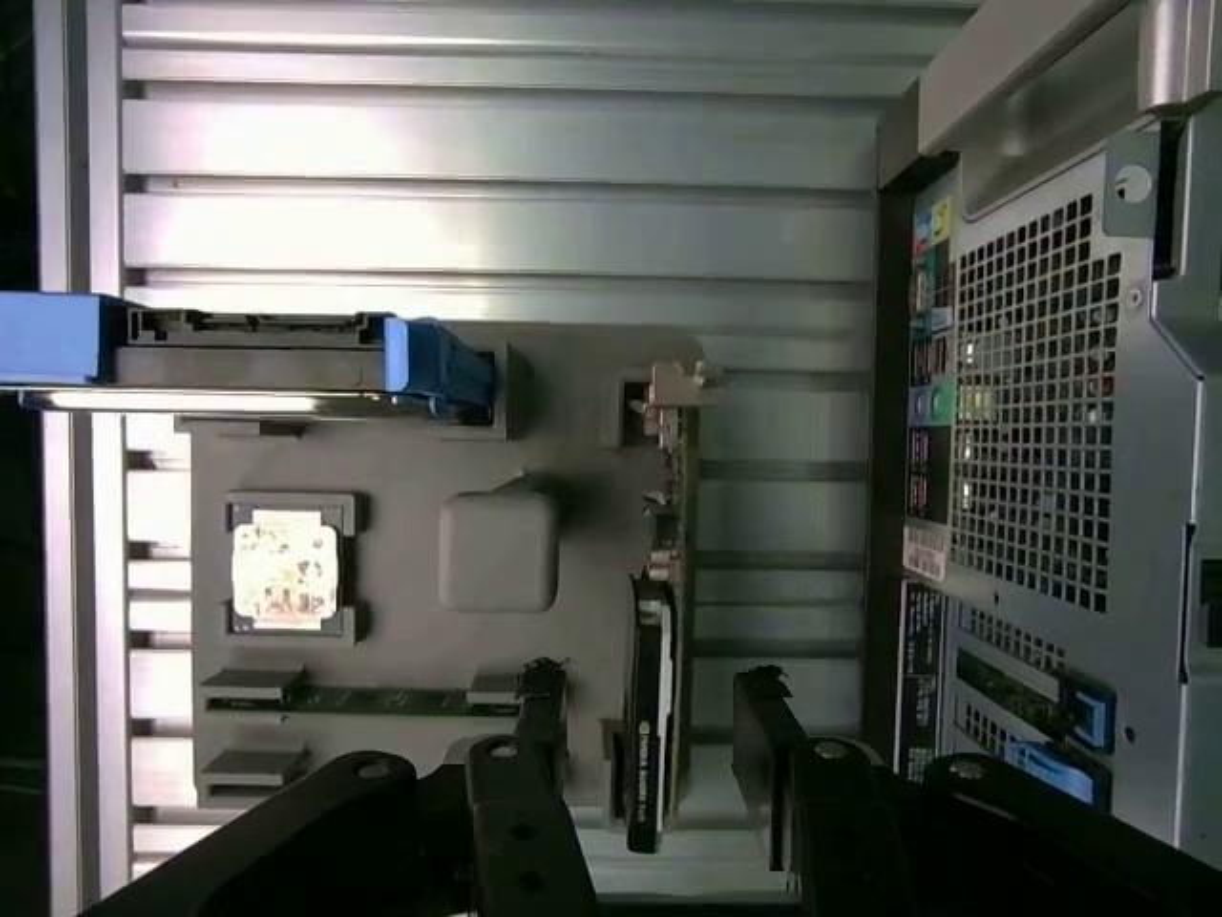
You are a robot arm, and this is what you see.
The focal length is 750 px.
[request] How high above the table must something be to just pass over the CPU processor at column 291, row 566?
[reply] Its top is 2.3 cm up.
